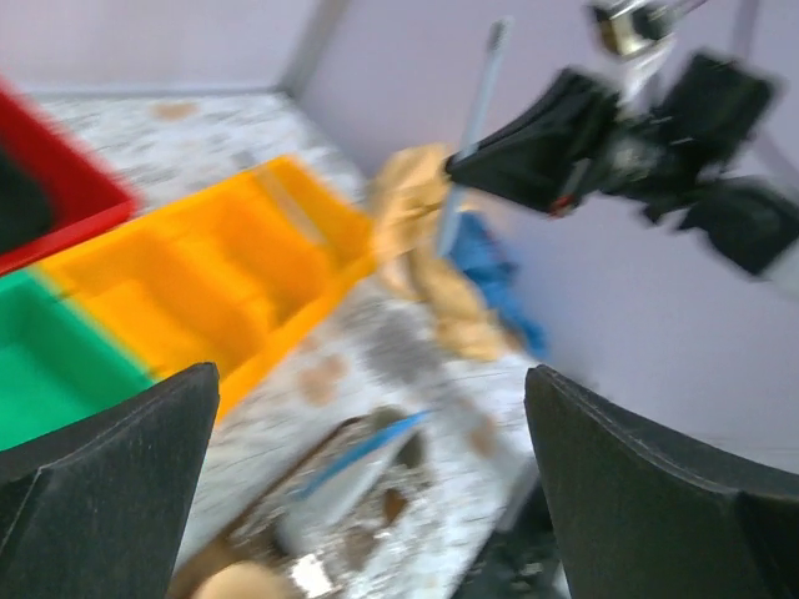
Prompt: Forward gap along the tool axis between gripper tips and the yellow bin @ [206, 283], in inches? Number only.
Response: 9.7

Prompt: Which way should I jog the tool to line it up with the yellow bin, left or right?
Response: left

